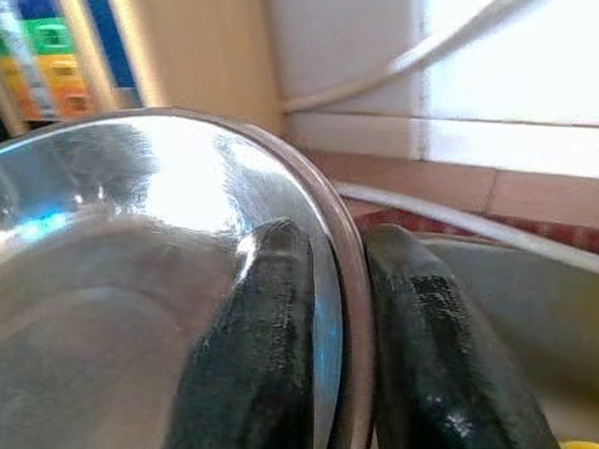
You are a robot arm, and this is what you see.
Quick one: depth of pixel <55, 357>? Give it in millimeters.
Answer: about 149 mm
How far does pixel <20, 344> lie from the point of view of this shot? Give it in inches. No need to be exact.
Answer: about 6 in
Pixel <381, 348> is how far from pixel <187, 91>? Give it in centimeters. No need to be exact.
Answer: about 23 cm
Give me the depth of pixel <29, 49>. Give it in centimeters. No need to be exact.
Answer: about 27 cm
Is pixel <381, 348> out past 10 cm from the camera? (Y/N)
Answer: N
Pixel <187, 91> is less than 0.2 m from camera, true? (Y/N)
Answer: N
